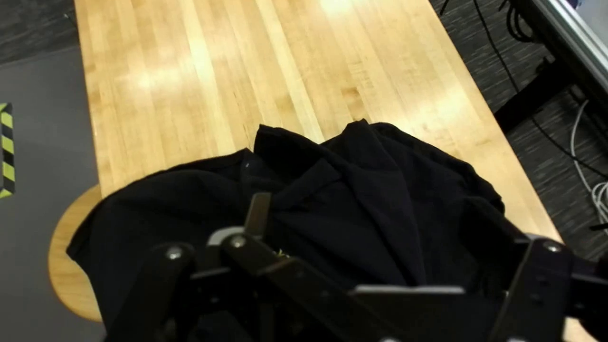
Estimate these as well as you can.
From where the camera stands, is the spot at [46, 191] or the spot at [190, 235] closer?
spot at [190, 235]

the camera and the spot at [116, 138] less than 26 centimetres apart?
no

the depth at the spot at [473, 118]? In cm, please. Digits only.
54.3

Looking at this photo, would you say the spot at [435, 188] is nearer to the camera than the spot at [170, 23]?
yes

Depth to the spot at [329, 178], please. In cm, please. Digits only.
41.9

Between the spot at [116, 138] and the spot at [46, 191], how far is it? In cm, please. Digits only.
128.2

